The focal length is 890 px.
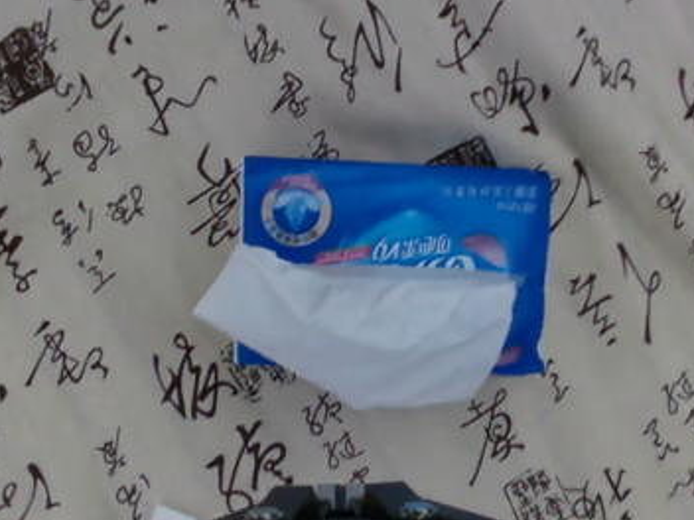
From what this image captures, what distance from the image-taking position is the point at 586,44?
1.389 feet

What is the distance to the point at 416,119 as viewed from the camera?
0.422m

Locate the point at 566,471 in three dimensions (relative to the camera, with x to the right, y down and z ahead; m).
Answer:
(0.108, 0.104, 0.435)

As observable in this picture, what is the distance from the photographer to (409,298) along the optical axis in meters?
0.364

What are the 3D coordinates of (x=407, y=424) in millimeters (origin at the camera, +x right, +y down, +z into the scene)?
(29, 80, 433)

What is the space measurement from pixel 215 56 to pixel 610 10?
0.188m

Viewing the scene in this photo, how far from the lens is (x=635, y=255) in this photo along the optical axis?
43.3 centimetres

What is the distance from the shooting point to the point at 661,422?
1.431 ft

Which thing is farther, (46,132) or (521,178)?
(46,132)

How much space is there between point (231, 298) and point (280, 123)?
0.101 m

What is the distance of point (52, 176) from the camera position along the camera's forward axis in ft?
1.380

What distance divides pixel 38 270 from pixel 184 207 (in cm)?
7.5

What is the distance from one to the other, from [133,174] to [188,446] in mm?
134

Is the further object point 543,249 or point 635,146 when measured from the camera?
point 635,146

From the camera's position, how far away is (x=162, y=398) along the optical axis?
43.1 centimetres

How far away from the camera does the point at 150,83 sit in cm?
42.2

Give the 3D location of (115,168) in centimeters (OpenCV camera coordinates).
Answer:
(-11.0, -4.4, 42.4)

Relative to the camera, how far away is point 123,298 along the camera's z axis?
1.403 feet

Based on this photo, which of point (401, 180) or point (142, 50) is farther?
point (142, 50)

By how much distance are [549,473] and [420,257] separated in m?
0.139

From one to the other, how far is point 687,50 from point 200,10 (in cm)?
23.2
